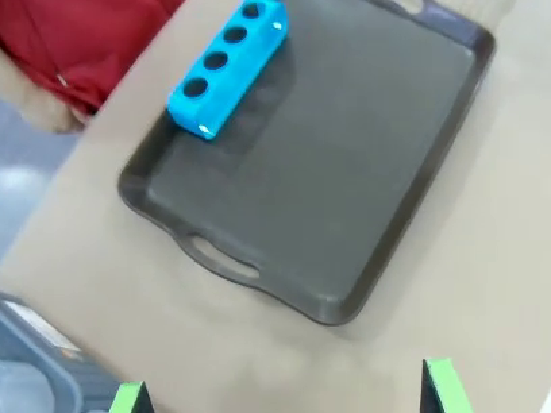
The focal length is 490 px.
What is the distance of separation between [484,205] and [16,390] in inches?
19.80

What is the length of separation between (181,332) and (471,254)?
12.06 inches

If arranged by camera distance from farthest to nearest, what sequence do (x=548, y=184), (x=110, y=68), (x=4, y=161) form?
(x=4, y=161)
(x=110, y=68)
(x=548, y=184)

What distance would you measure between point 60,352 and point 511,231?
46.4cm

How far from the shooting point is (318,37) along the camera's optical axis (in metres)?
0.564

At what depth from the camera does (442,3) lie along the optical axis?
0.569 metres

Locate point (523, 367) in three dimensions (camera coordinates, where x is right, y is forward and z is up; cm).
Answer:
(25.1, 43.0, -15.5)

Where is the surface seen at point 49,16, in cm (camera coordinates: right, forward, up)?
(-28.6, 55.6, 25.2)

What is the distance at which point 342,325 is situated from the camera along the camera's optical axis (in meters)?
0.464

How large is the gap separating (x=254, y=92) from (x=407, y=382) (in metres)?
0.351

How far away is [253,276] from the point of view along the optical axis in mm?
485

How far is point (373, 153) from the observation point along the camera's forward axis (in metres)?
0.511

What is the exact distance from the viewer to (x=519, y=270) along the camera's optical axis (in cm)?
46.1

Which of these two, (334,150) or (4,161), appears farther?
(4,161)

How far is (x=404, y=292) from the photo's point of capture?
18.42 inches

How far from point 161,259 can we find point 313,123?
22.0 centimetres

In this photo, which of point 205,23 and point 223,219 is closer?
point 223,219

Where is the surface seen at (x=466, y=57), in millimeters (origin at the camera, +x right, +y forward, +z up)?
(228, 537, 179)

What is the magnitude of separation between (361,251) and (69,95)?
0.493 metres

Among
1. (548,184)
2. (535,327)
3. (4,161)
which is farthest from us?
(4,161)

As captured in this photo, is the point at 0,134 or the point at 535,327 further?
the point at 0,134

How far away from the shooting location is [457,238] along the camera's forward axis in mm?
478

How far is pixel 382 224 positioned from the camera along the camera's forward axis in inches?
19.14
